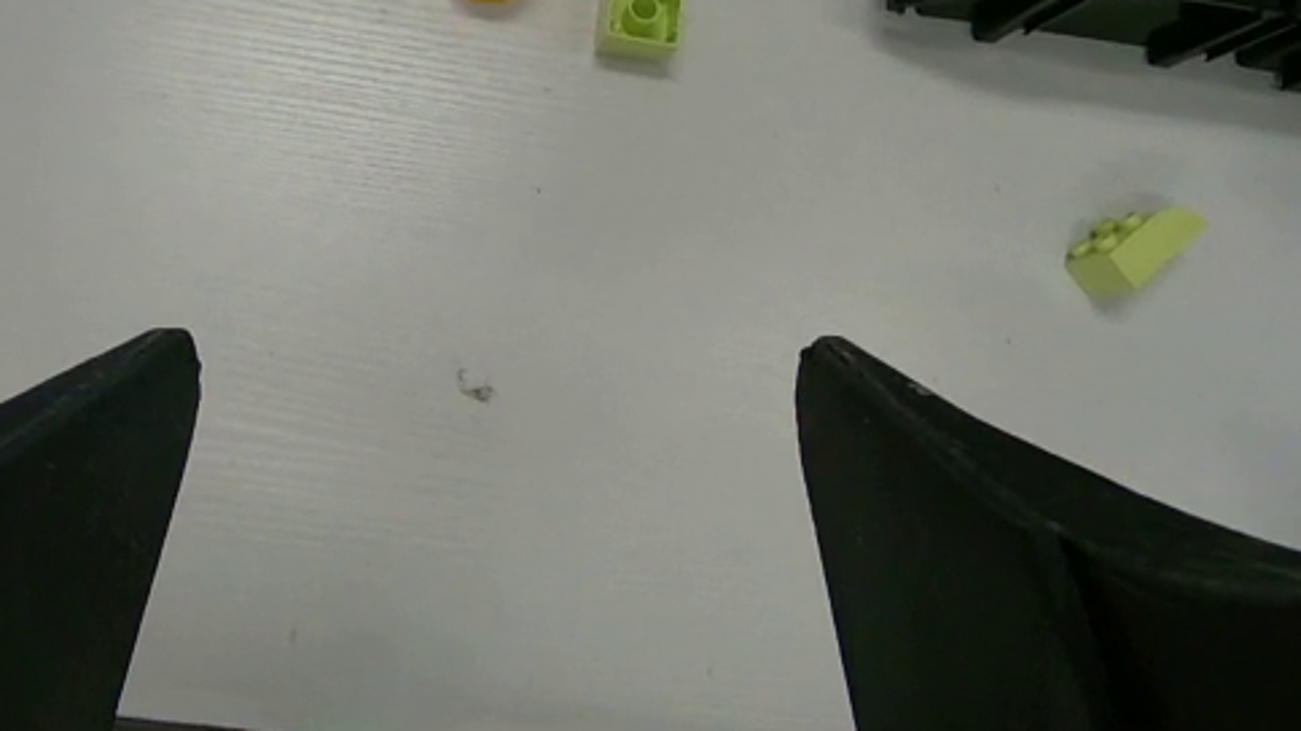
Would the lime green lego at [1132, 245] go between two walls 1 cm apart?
No

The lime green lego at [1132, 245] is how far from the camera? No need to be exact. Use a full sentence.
Looking through the camera, the lime green lego at [1132, 245] is about 44 cm away.

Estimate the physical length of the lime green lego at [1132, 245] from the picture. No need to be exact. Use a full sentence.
End to end, the lime green lego at [1132, 245] spans about 5 cm.

